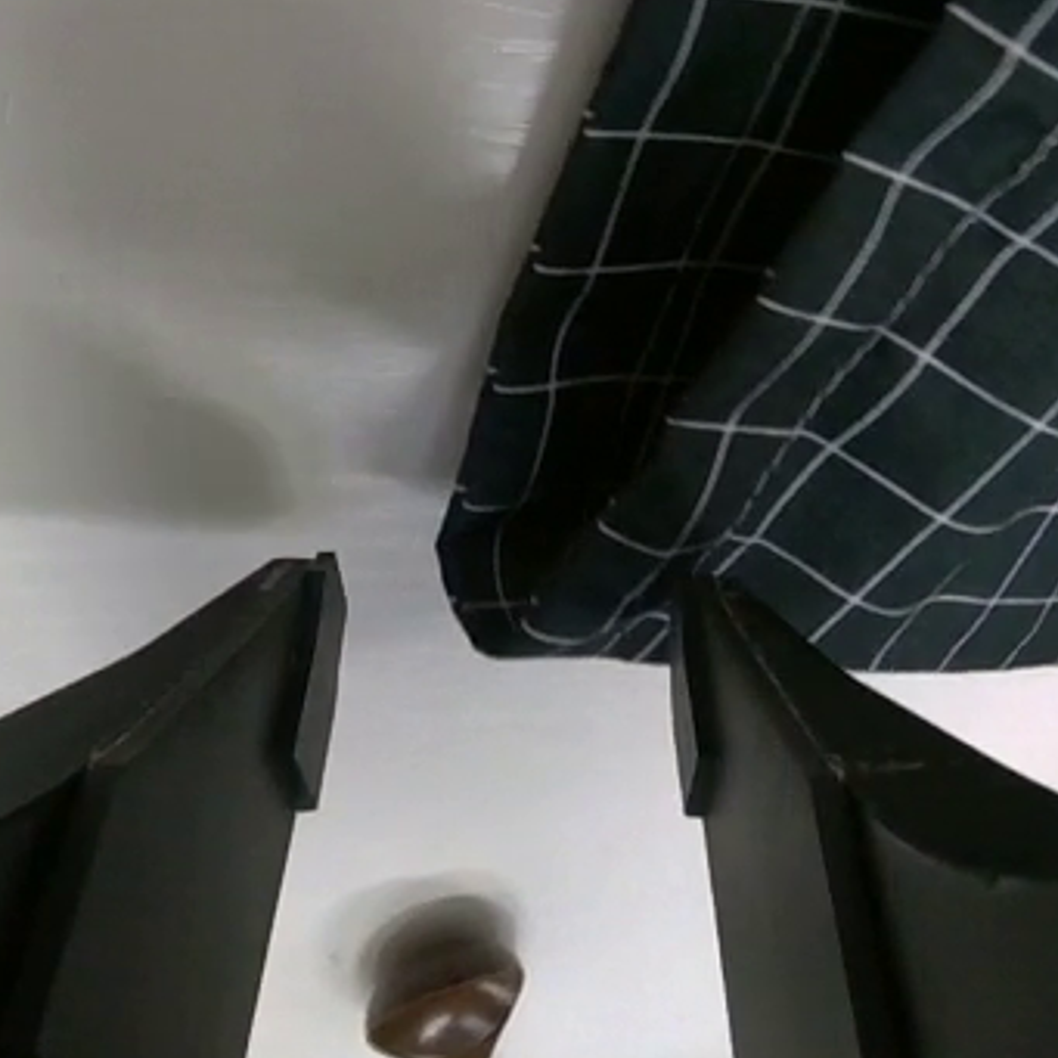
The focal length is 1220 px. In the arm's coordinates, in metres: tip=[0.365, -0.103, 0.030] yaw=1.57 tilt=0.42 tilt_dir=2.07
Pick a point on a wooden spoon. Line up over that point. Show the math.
Wooden spoon: at (439, 1019)
Where the gripper would land: (489, 579)
Offset right in the picture ~ -0.011 m
Offset up in the picture ~ -0.122 m
Picture right, in the arm's axes = (cos(yaw), sin(yaw)) = (cos(1.57), sin(1.57)) = (0.001, 1.000)
Picture up, in the arm's axes = (-sin(yaw), cos(yaw)) = (-1.000, 0.001)
Move = offset right * picture right + offset up * picture up = -0.011 * (0.001, 1.000) + (-0.122) * (-1.000, 0.001) = (0.122, -0.011) m
New position = tip + move = (0.365, -0.103) + (0.122, -0.011) = (0.487, -0.114) m
Distance to move = sqrt(0.122**2 + (-0.011)**2) = 0.122 m
Already lined up (within 0.02 m)? 0.122 >= 0.02, so no
